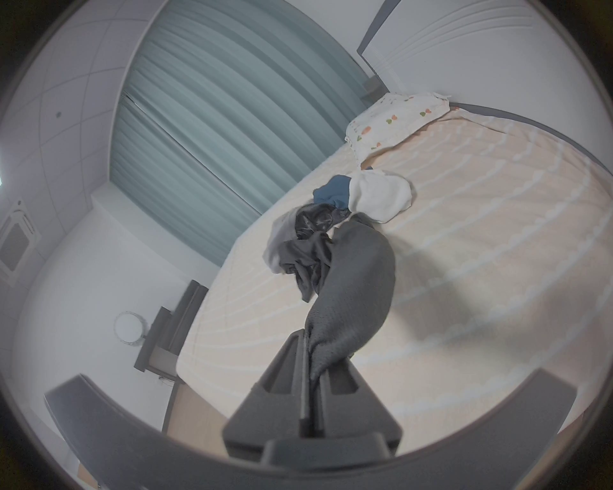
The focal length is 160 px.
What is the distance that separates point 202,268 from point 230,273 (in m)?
2.045

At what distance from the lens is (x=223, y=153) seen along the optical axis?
144.9cm

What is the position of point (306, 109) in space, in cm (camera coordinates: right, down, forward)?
(0.2, -114.5, 114.4)

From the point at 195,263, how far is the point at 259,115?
2534mm

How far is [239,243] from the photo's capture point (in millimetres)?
1521

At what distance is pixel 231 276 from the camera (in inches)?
40.51

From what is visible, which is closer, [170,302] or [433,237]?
[433,237]

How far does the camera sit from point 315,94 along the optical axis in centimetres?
105.6

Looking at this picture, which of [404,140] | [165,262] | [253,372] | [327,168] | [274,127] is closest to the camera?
[253,372]

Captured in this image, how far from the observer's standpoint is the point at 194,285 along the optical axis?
247.2 cm

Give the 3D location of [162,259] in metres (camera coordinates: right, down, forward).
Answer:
(-2.369, 0.219, 2.183)

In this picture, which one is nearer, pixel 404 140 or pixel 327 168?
pixel 404 140

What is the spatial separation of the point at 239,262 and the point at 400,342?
3.583 feet

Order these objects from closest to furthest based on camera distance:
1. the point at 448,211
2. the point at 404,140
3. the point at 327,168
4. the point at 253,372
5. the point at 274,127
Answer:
the point at 448,211
the point at 253,372
the point at 404,140
the point at 327,168
the point at 274,127

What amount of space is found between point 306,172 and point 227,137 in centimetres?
86.1

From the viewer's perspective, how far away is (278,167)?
5.026 feet

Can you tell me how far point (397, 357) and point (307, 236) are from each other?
1.337 feet

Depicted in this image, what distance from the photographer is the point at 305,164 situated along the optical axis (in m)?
1.490

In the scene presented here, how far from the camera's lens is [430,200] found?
28.7cm

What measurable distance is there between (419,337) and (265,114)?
67.00 inches

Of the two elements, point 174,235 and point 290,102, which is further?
point 174,235

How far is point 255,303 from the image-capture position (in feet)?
1.862

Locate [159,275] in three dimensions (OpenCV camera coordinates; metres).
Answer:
(-2.565, 0.521, 2.265)
